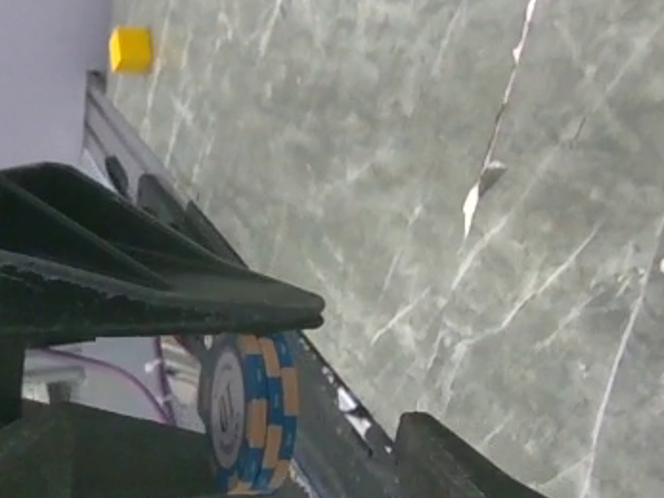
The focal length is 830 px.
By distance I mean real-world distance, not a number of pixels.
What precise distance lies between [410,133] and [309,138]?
86mm

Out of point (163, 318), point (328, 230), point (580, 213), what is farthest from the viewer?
point (328, 230)

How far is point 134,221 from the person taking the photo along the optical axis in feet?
0.672

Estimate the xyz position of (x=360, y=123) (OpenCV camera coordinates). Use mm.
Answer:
(12, -55, 377)

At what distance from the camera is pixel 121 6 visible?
681 mm

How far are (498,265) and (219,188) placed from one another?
259 mm

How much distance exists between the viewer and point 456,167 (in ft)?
1.050

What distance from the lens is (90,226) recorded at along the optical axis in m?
0.204

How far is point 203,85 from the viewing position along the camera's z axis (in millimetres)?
539

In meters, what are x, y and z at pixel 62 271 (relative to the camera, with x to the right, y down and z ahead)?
(-0.053, 0.004, 0.160)

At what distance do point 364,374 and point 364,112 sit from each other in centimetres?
11.8

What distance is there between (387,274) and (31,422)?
0.814ft

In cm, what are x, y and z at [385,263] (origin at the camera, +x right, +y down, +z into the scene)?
(2.2, 0.7, 36.4)

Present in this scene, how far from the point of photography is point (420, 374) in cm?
34.4

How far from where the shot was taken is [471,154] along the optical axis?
312 millimetres

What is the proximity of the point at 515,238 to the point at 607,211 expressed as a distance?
0.133 feet

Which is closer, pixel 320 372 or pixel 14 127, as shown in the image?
pixel 320 372

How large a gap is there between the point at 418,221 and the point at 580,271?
88 mm

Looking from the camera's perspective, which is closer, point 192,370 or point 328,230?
point 328,230

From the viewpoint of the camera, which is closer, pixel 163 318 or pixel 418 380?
pixel 163 318

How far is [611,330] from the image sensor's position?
0.258m

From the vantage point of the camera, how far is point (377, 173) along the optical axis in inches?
14.39

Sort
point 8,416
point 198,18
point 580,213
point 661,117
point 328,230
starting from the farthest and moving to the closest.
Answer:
1. point 198,18
2. point 328,230
3. point 580,213
4. point 661,117
5. point 8,416
